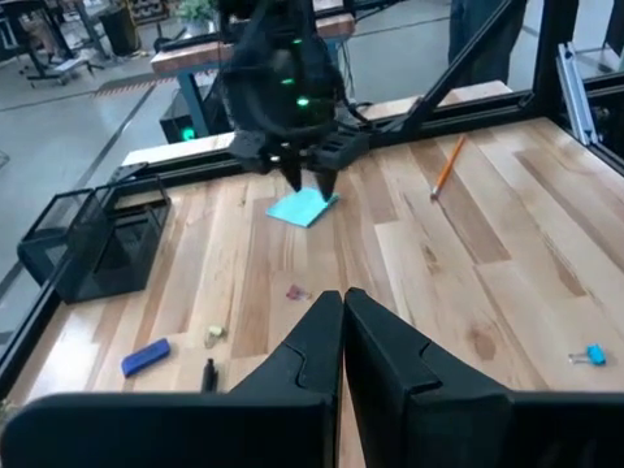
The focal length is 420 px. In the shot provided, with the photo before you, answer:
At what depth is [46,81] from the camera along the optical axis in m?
4.99

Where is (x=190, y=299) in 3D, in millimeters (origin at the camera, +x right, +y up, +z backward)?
(-141, -76, -487)

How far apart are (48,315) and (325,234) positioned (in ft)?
1.15

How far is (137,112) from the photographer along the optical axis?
3657 millimetres

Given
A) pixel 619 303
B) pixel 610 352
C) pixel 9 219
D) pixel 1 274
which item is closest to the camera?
pixel 610 352

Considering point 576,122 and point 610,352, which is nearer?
point 610,352

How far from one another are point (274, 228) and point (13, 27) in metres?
5.84

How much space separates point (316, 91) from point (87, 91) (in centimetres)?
494.3

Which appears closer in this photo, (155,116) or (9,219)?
(9,219)

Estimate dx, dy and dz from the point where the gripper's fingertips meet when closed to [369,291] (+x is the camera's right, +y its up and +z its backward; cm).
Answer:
(5.2, -4.1, -33.8)

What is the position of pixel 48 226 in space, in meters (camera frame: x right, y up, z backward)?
(-0.324, 0.009, -0.513)

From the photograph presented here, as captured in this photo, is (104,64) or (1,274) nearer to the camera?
(1,274)

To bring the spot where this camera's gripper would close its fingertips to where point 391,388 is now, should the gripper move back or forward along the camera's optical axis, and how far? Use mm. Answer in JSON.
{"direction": "back", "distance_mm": 43}

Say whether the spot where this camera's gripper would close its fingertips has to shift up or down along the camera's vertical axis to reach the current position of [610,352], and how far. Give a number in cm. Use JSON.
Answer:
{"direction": "down", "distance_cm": 7.8}

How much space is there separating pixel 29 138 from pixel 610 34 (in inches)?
186.51

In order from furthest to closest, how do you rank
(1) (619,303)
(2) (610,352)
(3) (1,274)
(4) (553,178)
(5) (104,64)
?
(5) (104,64), (3) (1,274), (4) (553,178), (1) (619,303), (2) (610,352)

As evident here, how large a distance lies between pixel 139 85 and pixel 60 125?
2.989 ft

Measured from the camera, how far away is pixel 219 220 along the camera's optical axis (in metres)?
0.61

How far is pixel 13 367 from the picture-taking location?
0.44 m

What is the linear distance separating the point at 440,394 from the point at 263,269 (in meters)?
0.46

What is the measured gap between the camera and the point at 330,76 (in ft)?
1.20

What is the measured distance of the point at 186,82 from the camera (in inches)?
63.78

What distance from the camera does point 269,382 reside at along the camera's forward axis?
0.197ft

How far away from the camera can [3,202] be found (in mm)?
2771

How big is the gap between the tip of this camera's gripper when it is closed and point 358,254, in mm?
391

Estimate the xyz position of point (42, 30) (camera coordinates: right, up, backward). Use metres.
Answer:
(-3.155, 2.379, -4.874)

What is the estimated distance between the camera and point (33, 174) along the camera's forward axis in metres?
3.02
